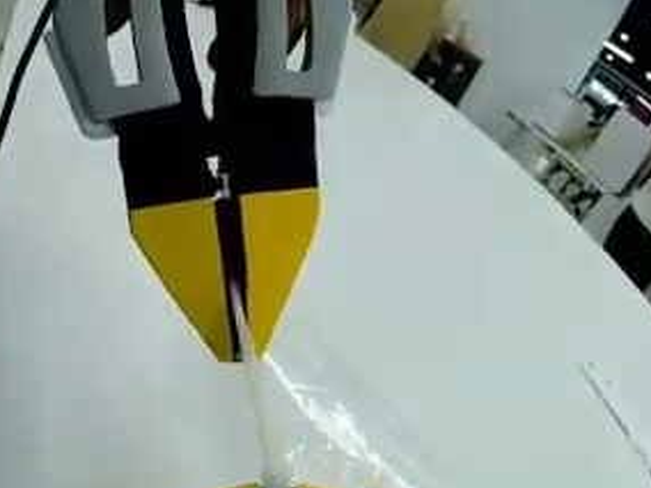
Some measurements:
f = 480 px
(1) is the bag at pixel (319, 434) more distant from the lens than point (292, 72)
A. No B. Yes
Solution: B
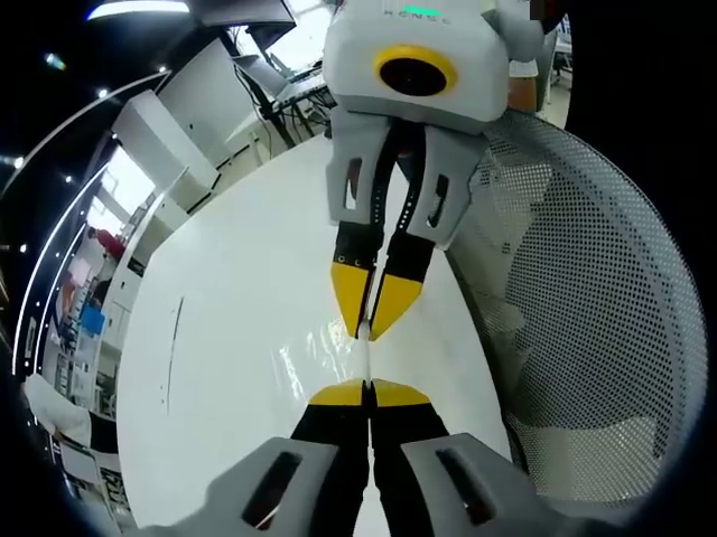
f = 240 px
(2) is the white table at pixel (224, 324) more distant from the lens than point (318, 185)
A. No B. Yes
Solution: A
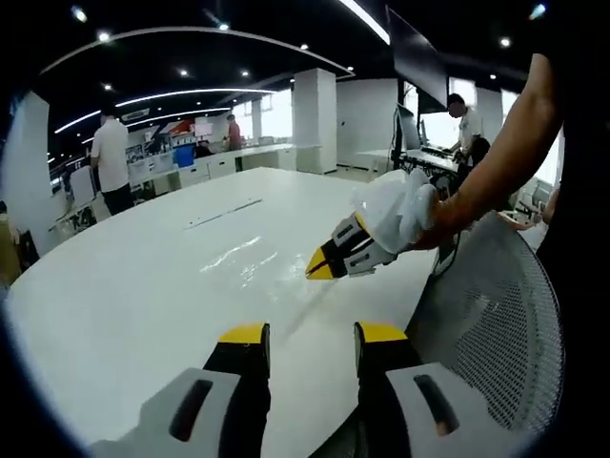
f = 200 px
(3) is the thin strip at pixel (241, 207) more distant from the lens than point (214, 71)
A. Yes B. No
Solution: B
